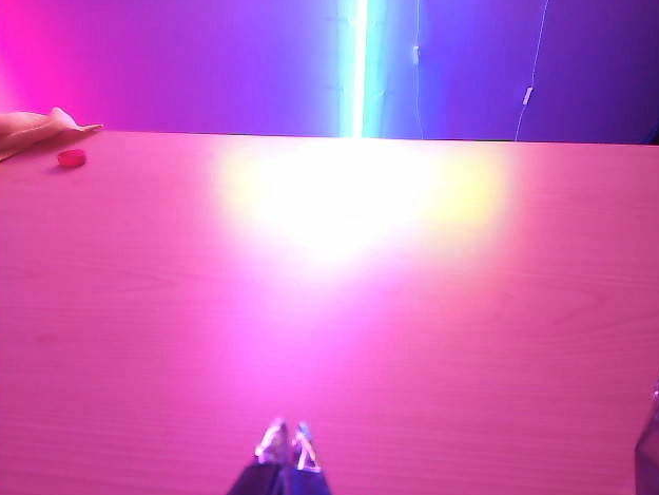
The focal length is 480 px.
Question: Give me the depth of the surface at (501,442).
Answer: I'd estimate 0.259 m.

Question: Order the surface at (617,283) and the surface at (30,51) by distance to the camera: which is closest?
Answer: I'd say the surface at (617,283).

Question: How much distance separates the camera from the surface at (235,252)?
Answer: About 0.433 m from the camera.

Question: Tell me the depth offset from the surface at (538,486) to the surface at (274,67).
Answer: Roughly 1.565 m farther from the camera.

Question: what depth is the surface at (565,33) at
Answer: 1.665 m, roughly.

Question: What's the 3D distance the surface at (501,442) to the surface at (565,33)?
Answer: About 1.797 m.

